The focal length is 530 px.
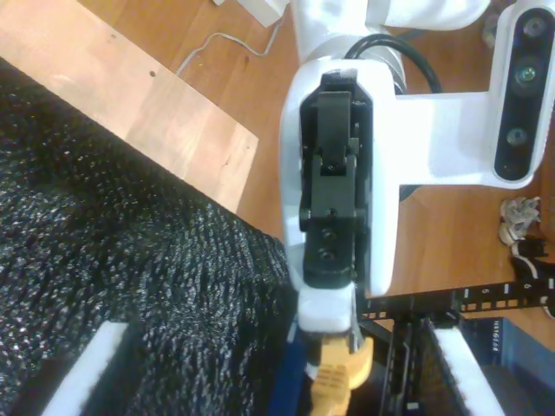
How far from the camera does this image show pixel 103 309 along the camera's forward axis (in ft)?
1.632

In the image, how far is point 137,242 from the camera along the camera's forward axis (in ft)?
1.745

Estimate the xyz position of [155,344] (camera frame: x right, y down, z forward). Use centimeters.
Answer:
(-12.7, 13.7, 52.7)

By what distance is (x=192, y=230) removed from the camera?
0.579 meters

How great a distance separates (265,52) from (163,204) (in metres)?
1.693

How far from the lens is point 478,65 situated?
3356 millimetres

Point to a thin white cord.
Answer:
(216,34)

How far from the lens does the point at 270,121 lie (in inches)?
82.49

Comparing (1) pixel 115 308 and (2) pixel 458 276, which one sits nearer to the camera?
(1) pixel 115 308

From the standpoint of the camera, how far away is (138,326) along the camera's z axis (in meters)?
0.518

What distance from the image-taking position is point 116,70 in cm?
67.7

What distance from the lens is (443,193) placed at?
2994 mm

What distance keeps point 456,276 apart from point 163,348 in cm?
262.5

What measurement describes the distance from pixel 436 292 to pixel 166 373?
31.0 cm

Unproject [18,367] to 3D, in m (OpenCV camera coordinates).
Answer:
(-0.219, 0.134, 0.440)

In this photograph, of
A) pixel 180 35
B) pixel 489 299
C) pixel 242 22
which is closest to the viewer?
pixel 489 299

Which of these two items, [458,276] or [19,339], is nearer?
[19,339]

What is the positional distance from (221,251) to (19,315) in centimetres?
21.9
